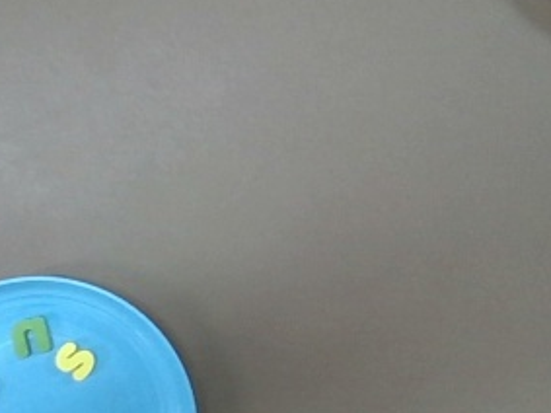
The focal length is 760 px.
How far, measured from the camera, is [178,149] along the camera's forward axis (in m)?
0.49

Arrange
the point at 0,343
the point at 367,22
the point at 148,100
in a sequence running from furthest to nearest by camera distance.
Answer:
the point at 367,22
the point at 148,100
the point at 0,343

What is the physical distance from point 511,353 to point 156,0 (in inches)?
13.27

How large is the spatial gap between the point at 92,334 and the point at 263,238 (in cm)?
12.9

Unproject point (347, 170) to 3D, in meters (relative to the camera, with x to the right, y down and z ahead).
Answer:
(0.046, -0.024, 0.519)

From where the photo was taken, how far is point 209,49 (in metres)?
0.50

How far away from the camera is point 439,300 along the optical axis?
532 mm

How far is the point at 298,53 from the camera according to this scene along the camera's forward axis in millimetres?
513

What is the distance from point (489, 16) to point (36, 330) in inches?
14.54

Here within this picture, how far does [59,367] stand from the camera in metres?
0.47

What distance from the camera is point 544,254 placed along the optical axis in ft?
1.80

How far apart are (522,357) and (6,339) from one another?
34.7 centimetres

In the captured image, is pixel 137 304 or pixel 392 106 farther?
pixel 392 106

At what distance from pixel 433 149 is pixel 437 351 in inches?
5.38

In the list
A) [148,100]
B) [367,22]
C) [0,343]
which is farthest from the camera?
[367,22]

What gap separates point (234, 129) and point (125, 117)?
0.237 ft

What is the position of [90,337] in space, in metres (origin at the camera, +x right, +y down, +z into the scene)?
(-0.119, 0.085, 0.473)

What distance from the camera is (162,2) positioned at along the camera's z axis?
493mm

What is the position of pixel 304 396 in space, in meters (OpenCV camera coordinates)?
(0.018, 0.126, 0.510)

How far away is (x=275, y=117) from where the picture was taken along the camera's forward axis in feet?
1.67

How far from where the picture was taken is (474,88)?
539 mm

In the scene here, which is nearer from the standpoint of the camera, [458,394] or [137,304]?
[137,304]

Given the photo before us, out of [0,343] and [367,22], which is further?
[367,22]
